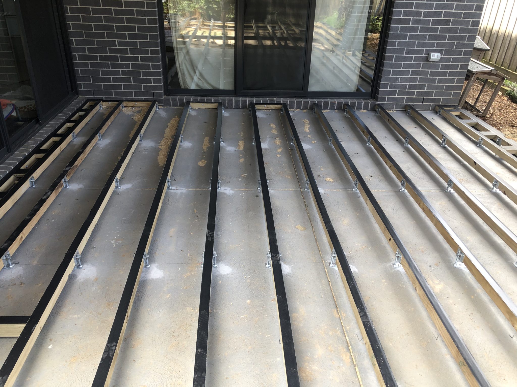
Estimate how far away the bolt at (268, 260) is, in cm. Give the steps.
Endpoints: (269, 250), (268, 268)
Physical span ~ 10.6 cm
Apparent span = sqrt((269 - 268)**2 + (268 - 250)**2) = 18 px
Focal length ~ 420 px
Distance = focal length * physical span / apparent span = 420 * 10.6 / 18 = 247.3 cm
